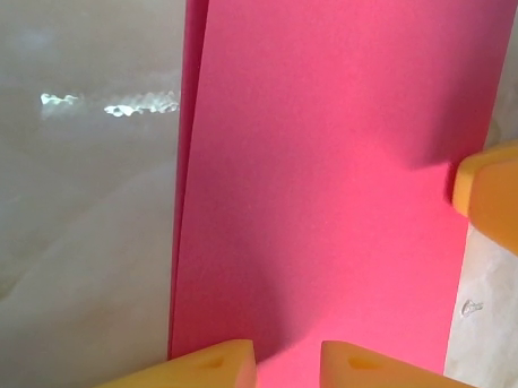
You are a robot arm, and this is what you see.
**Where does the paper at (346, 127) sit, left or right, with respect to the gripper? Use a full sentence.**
To grasp the paper at (346, 127), the jaws have to slide right.

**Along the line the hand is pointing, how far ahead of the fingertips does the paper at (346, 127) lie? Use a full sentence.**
The fingertips would come level with the paper at (346, 127) after a forward move of 0.023 m.

